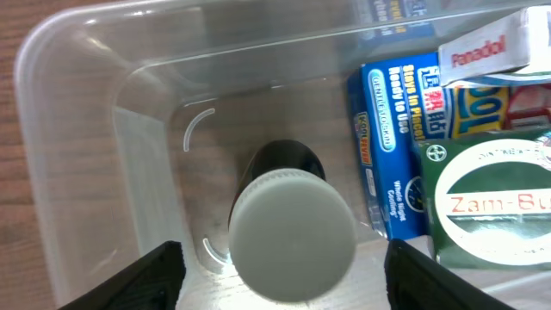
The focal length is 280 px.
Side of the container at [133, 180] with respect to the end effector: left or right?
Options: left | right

left

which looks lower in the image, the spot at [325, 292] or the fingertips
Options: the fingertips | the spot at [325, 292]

the spot at [325, 292]

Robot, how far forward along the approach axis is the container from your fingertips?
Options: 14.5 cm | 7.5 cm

7.5 cm

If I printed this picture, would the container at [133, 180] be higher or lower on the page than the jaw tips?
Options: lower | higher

higher

